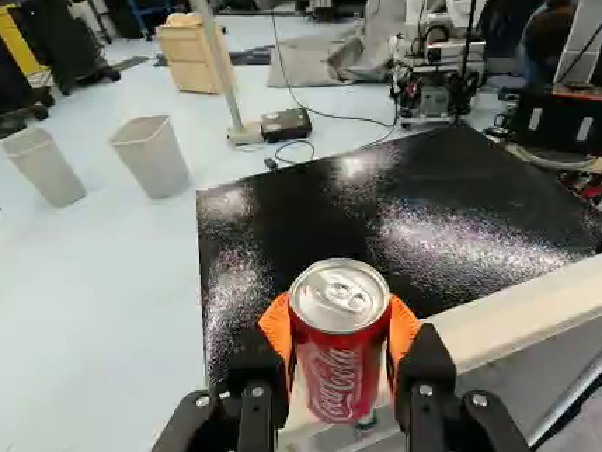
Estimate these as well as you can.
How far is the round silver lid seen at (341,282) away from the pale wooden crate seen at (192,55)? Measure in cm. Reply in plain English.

Around 363 cm.

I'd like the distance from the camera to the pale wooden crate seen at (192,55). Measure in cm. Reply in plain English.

Roughly 332 cm.

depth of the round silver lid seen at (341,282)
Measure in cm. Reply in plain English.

Roughly 19 cm from the viewpoint.

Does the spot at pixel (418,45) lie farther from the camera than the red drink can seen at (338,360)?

yes

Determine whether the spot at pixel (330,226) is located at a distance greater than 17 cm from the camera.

yes

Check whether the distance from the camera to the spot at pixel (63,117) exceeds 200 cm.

yes

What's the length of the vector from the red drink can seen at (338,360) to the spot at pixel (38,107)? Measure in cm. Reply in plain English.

Straight line: 448 cm.

